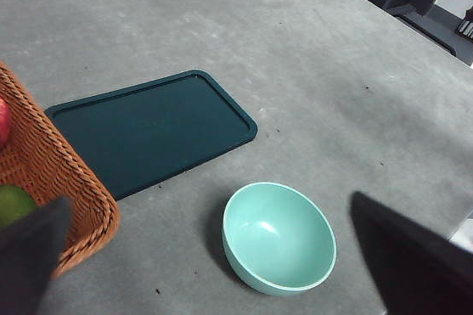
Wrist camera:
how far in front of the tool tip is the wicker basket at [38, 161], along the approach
28.0 centimetres.
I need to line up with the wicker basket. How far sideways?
Left by 19.4 centimetres.
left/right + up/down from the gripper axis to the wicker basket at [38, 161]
Left by 19.4 centimetres, down by 13.2 centimetres.
